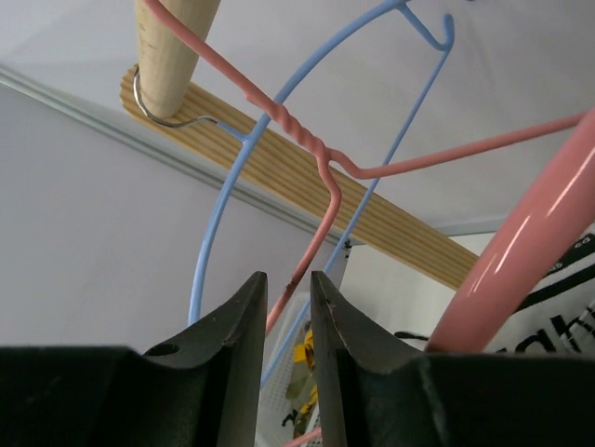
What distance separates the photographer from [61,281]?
759 mm

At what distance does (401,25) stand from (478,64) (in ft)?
0.292

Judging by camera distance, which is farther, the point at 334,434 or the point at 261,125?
the point at 261,125

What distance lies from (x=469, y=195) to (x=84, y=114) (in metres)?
0.808

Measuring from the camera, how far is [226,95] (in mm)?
571

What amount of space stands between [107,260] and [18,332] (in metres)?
0.211

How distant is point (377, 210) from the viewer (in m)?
0.355

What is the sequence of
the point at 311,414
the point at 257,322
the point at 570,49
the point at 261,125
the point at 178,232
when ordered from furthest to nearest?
the point at 178,232 > the point at 311,414 > the point at 570,49 > the point at 261,125 > the point at 257,322

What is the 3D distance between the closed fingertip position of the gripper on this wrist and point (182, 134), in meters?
0.183

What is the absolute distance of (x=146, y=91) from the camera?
218mm

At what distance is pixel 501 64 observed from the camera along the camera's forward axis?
1.168 ft

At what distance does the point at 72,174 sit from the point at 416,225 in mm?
747

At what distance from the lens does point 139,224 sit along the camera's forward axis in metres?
0.840

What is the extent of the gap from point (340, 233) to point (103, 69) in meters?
0.683

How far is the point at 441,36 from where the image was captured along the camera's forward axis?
349 mm

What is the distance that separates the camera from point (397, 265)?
0.814m

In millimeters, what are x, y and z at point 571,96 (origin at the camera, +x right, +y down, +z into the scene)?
(276, -131, 363)

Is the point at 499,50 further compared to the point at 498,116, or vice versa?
the point at 498,116

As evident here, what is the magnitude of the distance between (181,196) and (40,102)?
350 mm

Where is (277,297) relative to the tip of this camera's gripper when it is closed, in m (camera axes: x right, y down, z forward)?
(-0.050, 0.171, 0.834)

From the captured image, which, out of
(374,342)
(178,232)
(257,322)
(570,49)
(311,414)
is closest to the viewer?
(374,342)

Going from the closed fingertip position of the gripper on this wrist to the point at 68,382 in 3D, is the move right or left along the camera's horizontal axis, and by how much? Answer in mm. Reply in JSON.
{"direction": "left", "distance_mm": 17}

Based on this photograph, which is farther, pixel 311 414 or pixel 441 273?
pixel 311 414

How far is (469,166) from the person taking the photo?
533 millimetres

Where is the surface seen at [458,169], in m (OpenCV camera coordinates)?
(0.244, -0.087, 0.549)

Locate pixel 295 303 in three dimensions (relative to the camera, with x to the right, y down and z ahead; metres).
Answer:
(-0.006, 0.197, 0.940)

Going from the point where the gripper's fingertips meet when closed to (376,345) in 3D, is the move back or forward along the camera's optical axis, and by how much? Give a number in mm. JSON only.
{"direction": "back", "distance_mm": 73}
